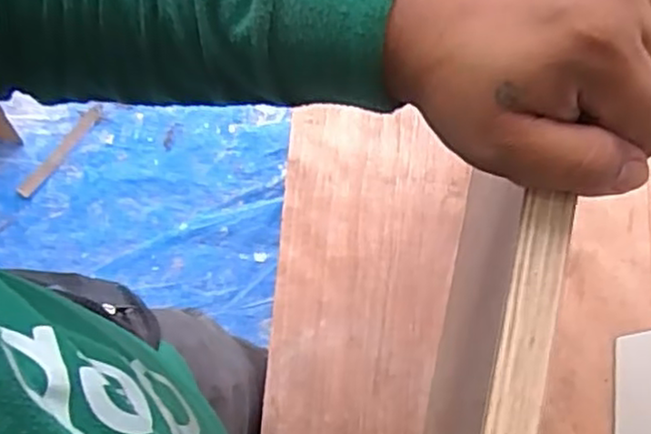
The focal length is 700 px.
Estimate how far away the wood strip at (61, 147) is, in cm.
151.2
